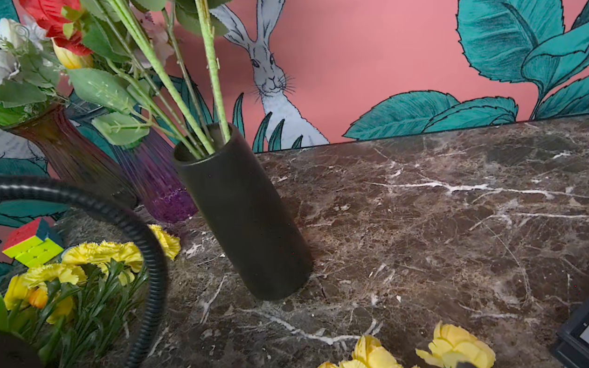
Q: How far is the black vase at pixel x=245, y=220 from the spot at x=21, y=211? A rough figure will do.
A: About 67 centimeters
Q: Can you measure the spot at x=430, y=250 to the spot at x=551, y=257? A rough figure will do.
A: About 14 centimeters
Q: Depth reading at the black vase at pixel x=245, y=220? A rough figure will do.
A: About 35 centimeters
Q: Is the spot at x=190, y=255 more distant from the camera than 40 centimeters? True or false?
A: True
